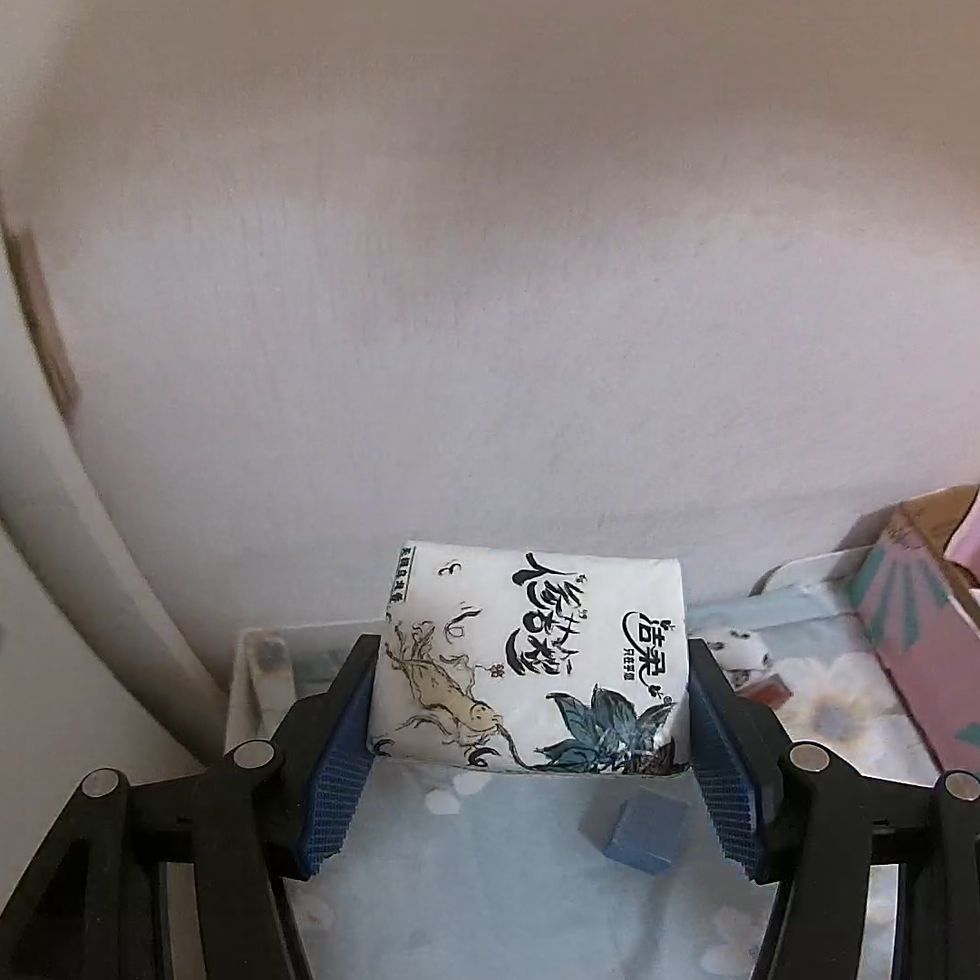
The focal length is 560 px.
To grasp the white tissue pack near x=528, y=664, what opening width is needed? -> Side to side, the width of the white tissue pack near x=528, y=664 is about 6.0 cm.
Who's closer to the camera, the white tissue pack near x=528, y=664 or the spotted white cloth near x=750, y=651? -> In the comparison between the white tissue pack near x=528, y=664 and the spotted white cloth near x=750, y=651, the closer to the camera is the white tissue pack.
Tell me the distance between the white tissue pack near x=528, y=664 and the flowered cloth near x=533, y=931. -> The Euclidean distance from the white tissue pack near x=528, y=664 to the flowered cloth near x=533, y=931 measures 25.7 cm.
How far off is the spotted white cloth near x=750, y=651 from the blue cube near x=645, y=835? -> The real-world distance between the blue cube near x=645, y=835 and the spotted white cloth near x=750, y=651 is approximately 17.2 cm.
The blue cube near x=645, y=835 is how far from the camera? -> In this image, the depth of the blue cube near x=645, y=835 is roughly 29.4 cm.
